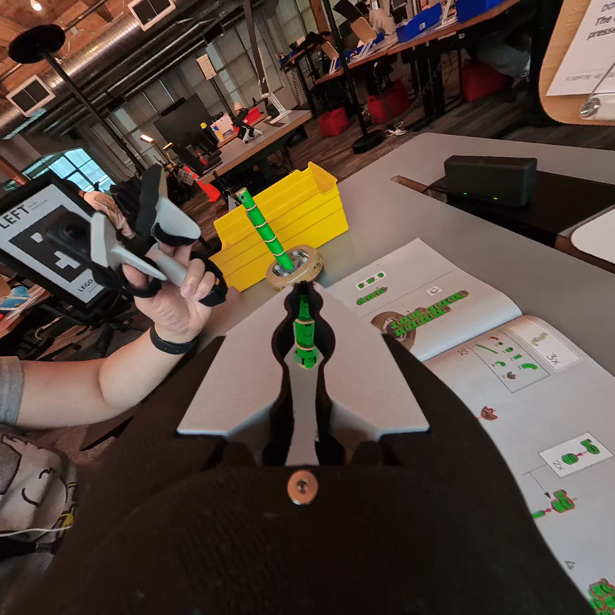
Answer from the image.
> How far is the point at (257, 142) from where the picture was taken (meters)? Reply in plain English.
Its depth is about 1.56 m.
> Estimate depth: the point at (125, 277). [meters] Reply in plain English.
The depth is 0.25 m.
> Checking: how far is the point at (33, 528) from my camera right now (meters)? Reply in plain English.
It's roughly 0.27 m from the lens.
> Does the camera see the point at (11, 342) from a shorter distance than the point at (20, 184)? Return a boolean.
True
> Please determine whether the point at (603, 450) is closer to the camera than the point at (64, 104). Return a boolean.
True
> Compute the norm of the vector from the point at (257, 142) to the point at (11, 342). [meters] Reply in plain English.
They're about 2.36 m apart.
